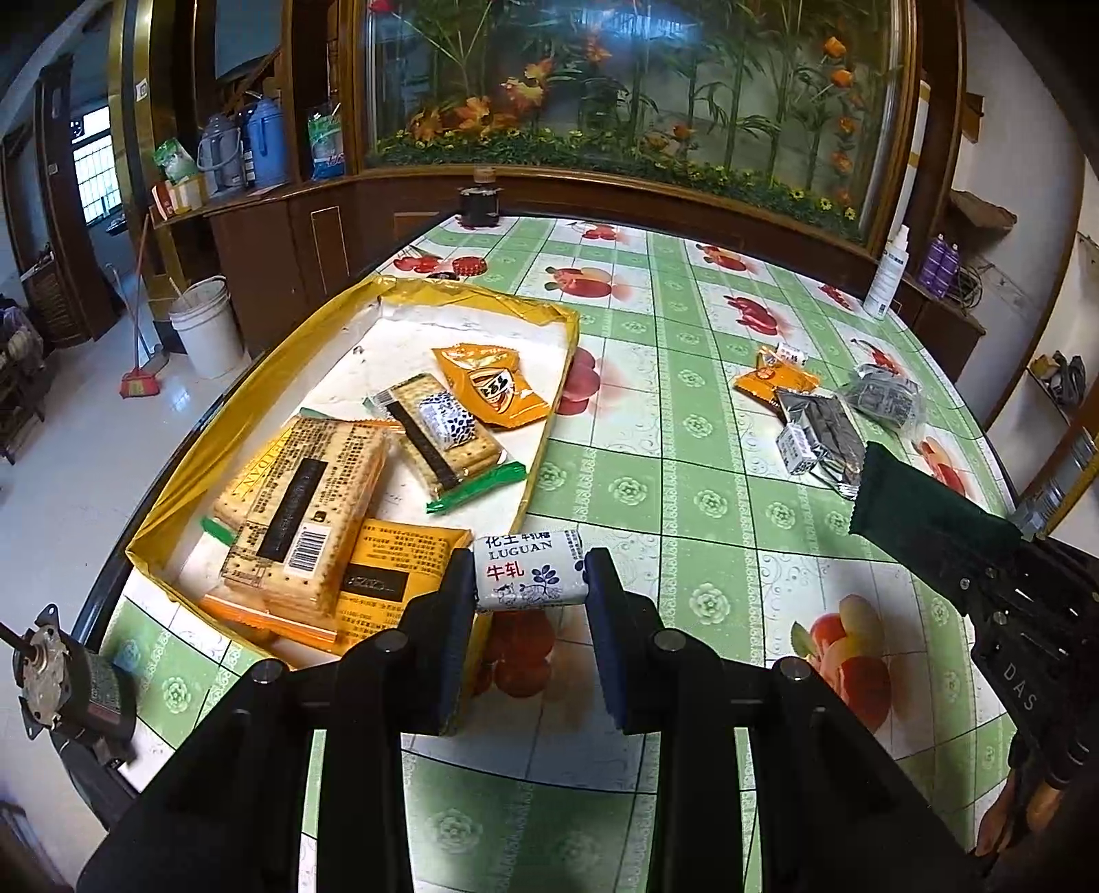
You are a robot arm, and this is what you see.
**between the orange packet and the small white nougat candy which is further from camera**
The orange packet.

**The white bucket is how far from the camera, in meters?**
About 1.327 meters.

**Give me the depth of the yellow-rimmed tray. (in meters)**
About 0.327 meters.

**What would you say the width of the small white nougat candy is, in meters?**
About 0.029 meters.

